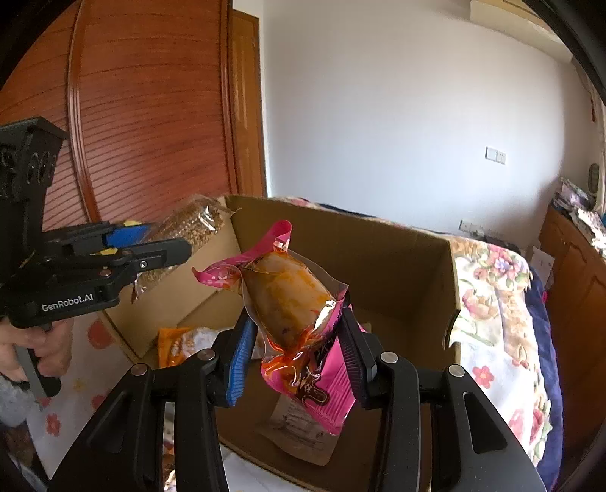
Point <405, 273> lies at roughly 241 millimetres from the camera.
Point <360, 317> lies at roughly 278 millimetres from the camera.
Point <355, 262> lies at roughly 268 millimetres from the camera.
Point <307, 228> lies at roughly 281 millimetres from the camera.
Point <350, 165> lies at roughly 1738 millimetres from the camera.
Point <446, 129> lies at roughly 1211 millimetres from the camera.
